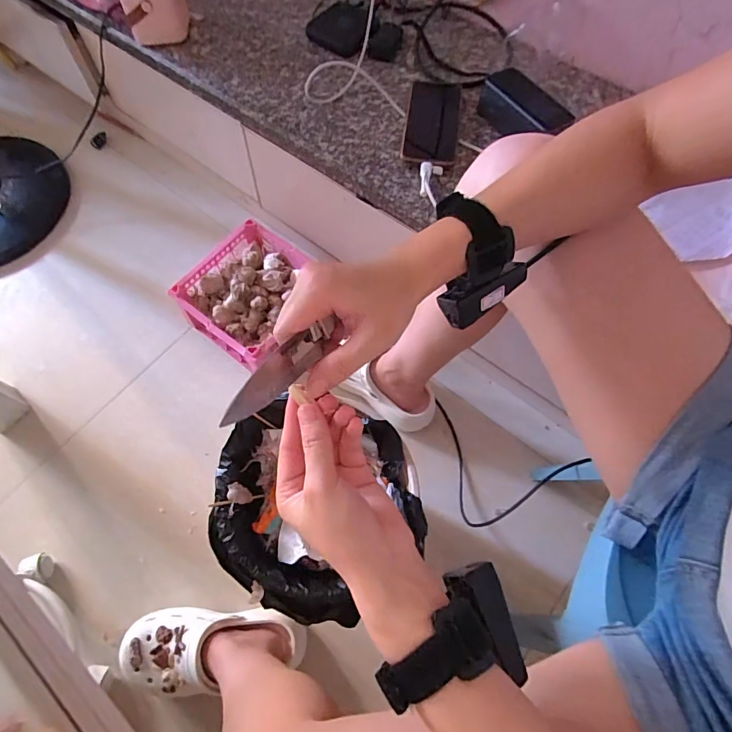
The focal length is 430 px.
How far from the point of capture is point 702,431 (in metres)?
0.37

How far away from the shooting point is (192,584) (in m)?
0.67

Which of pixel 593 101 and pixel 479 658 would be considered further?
pixel 593 101

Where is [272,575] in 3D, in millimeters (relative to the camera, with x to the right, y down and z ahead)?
(-103, 229, 456)

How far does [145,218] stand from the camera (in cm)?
97.0

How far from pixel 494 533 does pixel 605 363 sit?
44.2cm

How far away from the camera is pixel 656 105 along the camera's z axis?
314mm

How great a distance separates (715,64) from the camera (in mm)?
290

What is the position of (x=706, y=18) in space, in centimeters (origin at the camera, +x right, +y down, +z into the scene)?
(45.3, -46.6, 63.8)

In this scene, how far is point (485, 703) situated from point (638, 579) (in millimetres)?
291

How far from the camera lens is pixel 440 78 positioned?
721 millimetres

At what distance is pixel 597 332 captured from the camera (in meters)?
0.39

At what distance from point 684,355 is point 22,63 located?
5.492ft

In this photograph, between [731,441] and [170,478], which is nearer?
[731,441]

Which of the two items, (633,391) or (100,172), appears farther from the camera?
(100,172)

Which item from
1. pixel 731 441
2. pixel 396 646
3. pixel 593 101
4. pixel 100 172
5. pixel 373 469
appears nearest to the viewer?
pixel 396 646

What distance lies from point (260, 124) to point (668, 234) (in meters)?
0.59

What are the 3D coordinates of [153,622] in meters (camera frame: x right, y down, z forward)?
(-0.310, 0.373, 0.591)

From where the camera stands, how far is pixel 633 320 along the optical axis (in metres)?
0.38

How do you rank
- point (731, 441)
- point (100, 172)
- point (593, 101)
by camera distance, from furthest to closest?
point (100, 172)
point (593, 101)
point (731, 441)

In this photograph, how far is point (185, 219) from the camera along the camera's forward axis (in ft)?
3.24

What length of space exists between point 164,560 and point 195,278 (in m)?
0.50

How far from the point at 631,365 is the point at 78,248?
42.48 inches
